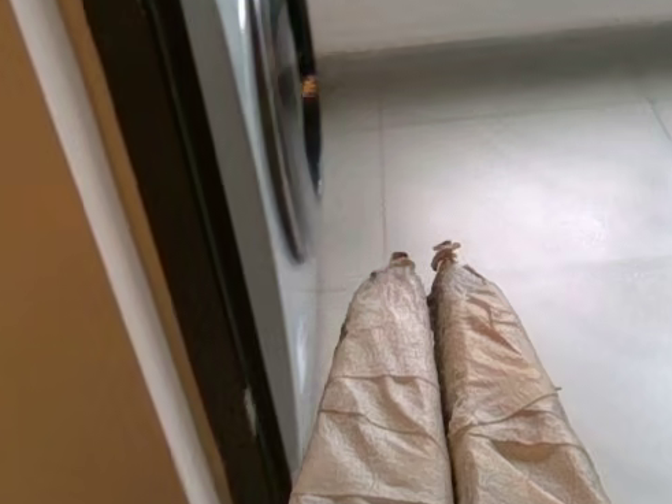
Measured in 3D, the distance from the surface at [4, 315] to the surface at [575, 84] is 1.53 m.
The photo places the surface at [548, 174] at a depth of 1.59 m.
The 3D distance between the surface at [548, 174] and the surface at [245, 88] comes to 0.88 m.
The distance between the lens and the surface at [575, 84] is 1.81 m.
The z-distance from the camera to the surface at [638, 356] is 1.23 m.
